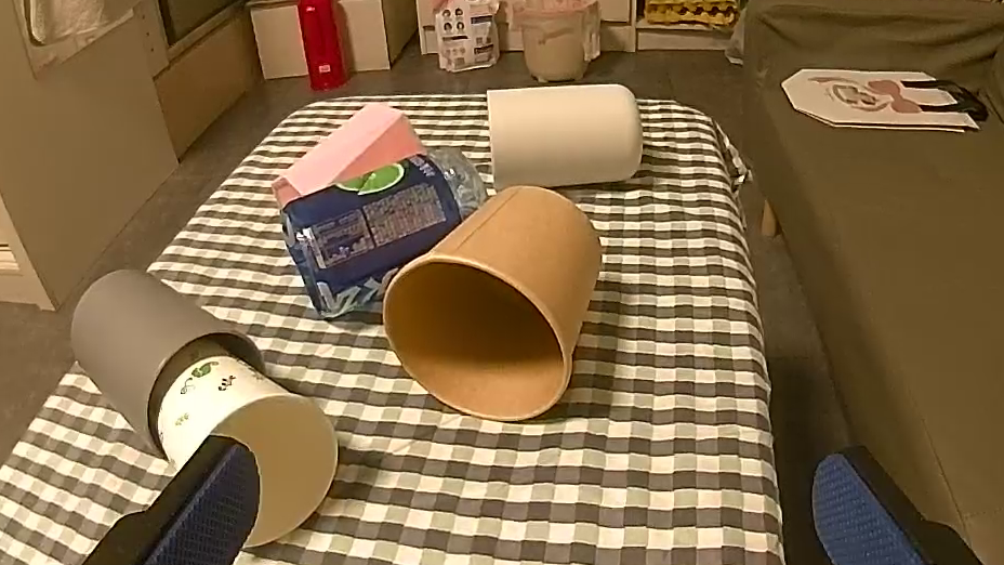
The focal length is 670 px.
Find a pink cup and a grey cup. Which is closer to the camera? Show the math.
Pink cup: pixel (349, 146), depth ≈ 43.0 cm
Grey cup: pixel (129, 330), depth ≈ 26.7 cm
Depths: 26.7 < 43.0
Answer: grey cup
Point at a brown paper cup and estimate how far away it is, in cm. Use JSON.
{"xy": [497, 310], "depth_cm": 35.9}
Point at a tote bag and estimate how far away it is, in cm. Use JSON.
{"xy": [887, 92], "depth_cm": 106.4}
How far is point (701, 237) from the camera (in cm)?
41.6
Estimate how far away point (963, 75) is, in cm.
108.6
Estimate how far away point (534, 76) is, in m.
1.946
